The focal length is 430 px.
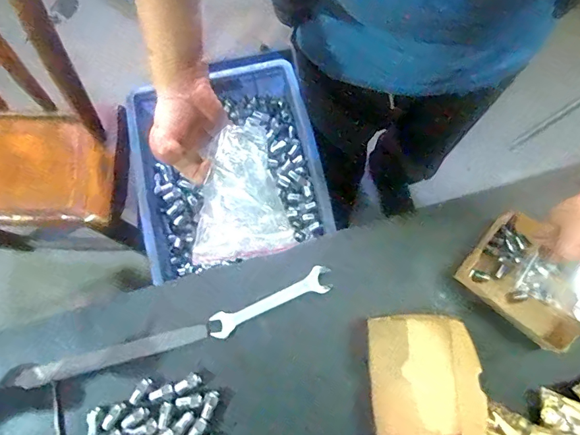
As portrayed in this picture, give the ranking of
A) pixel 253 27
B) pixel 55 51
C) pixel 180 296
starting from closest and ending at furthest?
pixel 180 296 → pixel 55 51 → pixel 253 27

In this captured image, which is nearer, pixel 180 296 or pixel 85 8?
pixel 180 296

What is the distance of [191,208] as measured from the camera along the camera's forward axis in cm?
77.3

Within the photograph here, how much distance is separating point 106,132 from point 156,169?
0.22m

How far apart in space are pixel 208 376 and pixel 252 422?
0.08 metres

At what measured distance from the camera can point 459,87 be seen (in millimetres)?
573

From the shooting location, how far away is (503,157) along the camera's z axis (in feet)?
2.32

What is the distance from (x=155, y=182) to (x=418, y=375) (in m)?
0.55

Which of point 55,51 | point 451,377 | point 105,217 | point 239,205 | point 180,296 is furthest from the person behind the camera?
point 105,217

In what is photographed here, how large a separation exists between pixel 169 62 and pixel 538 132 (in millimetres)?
573

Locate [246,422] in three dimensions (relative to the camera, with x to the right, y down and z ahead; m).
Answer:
(-0.057, 0.270, 0.572)

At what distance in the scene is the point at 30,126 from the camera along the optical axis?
0.95m

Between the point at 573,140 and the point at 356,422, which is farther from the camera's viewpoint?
the point at 573,140

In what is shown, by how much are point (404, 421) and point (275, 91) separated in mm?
629

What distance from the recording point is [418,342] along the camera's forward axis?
1.920 ft

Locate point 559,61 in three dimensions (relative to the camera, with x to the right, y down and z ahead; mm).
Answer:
(425, -246, 662)

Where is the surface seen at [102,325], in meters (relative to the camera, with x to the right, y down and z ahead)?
(-0.267, 0.155, 0.631)

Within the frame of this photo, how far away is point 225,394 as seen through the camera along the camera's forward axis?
0.58 m

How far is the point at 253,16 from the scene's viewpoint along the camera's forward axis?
133.7 cm

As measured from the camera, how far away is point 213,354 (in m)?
0.59

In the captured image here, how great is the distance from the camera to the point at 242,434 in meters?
0.57

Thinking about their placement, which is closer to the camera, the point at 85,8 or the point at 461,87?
the point at 461,87

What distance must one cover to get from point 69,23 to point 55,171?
27.96 inches
